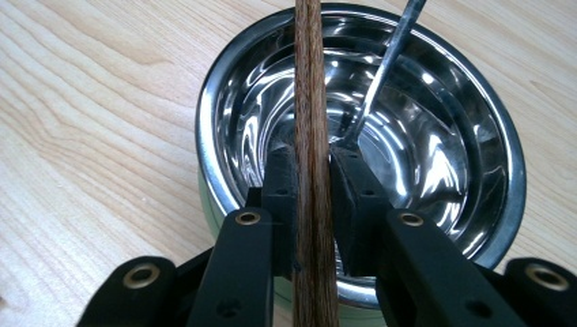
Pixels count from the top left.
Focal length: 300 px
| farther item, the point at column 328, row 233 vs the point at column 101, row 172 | The point at column 101, row 172 |
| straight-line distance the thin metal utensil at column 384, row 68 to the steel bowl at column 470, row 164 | 0.06 meters |
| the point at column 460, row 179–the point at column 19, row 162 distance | 0.21 meters |
